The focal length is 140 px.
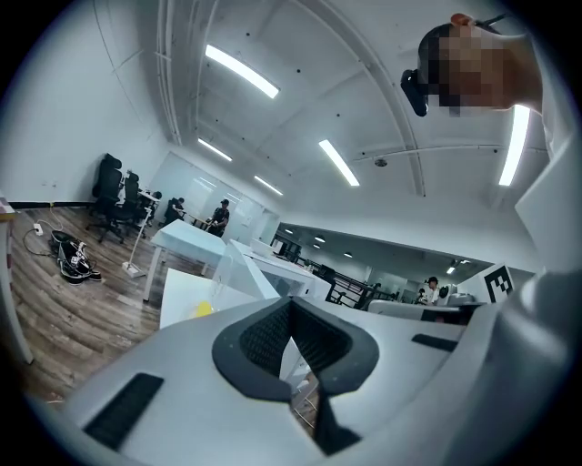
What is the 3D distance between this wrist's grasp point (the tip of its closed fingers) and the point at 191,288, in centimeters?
61.1

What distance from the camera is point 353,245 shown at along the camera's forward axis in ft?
16.766

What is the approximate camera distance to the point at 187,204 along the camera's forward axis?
4.316 meters

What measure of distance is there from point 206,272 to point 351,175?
343.4 cm

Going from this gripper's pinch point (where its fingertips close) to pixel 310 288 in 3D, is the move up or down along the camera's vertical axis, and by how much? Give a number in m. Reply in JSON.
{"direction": "down", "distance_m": 0.204}

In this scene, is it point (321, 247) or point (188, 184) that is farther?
point (321, 247)

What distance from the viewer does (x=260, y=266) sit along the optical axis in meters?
0.448

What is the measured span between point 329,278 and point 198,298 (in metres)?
2.157

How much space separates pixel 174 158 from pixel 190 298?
5.906 meters

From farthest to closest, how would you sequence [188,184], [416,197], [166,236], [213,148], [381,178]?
[188,184]
[213,148]
[381,178]
[416,197]
[166,236]

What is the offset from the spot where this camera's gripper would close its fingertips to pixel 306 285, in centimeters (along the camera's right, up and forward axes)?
(5.9, -18.1, 46.1)

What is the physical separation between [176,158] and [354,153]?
5837 millimetres

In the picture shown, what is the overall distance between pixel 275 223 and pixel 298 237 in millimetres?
1201

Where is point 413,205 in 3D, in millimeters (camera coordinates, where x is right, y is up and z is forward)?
(2912, 620, 2601)

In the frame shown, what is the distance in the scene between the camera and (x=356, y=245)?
16.616 feet

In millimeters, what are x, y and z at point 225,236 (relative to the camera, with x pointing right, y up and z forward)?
(-2585, -194, 5214)

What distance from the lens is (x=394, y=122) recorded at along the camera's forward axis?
4.936 ft

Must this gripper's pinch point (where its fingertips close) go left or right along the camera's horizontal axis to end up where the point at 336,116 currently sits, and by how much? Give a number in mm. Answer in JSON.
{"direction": "right", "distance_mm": 905}

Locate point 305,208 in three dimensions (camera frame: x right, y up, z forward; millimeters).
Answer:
(576, 891, 5375)

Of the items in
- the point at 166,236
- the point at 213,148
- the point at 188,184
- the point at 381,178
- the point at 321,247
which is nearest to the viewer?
the point at 166,236

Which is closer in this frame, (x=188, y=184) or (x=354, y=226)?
(x=354, y=226)

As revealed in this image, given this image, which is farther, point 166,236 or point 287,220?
point 287,220

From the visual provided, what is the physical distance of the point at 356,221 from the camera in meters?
3.621

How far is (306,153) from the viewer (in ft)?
12.129

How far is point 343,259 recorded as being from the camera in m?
5.261

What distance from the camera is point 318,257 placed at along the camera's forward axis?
18.877 ft

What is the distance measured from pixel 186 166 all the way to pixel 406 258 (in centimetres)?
909.8
